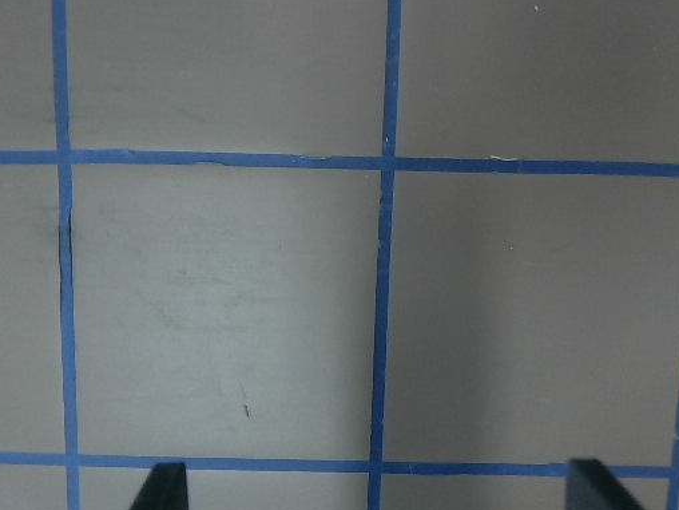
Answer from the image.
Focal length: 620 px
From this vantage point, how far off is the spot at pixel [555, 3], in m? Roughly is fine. 0.45 m
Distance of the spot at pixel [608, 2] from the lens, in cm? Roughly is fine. 45 cm
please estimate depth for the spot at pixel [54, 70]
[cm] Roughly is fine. 45 cm
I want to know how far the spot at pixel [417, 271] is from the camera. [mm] 473 mm
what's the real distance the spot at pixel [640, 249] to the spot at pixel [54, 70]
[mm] 458 mm
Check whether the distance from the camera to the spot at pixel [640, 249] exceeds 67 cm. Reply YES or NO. NO
